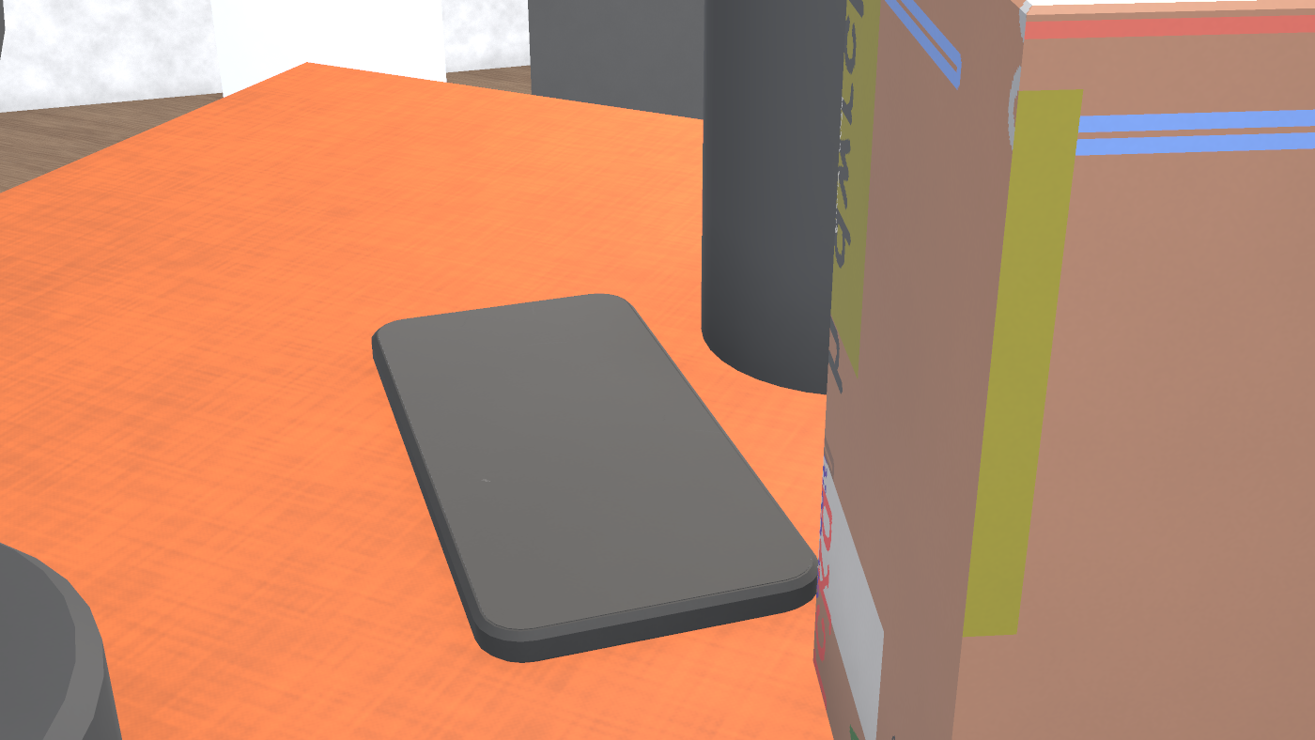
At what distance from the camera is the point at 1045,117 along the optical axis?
0.571 ft

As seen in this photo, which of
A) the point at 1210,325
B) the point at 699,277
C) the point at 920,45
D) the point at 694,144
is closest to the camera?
the point at 1210,325

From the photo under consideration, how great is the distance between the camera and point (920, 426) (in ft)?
0.737

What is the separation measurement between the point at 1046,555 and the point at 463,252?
347mm

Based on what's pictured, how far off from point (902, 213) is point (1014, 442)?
0.164 ft

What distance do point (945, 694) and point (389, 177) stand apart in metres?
0.411

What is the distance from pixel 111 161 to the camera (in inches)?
23.71

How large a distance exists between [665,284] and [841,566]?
21.9cm

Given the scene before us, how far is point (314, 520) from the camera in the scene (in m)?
0.378

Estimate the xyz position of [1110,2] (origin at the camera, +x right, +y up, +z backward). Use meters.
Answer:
(0.048, 0.039, -0.170)

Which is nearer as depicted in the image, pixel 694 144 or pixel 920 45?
pixel 920 45

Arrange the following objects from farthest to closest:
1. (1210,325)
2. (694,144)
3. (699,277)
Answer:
(694,144), (699,277), (1210,325)

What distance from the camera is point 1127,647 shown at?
0.208 meters

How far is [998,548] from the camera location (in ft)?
0.655

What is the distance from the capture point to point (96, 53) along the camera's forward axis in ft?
9.216

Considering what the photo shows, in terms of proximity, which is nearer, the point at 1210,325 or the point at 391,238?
the point at 1210,325

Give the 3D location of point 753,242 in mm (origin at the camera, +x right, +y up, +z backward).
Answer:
(26, 34, -425)

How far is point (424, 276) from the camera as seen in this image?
505mm

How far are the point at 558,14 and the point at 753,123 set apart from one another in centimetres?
52.0

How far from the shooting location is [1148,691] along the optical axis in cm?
21.2

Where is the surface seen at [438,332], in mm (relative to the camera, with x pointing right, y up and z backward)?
(-62, 10, -450)

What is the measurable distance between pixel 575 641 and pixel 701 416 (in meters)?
0.093
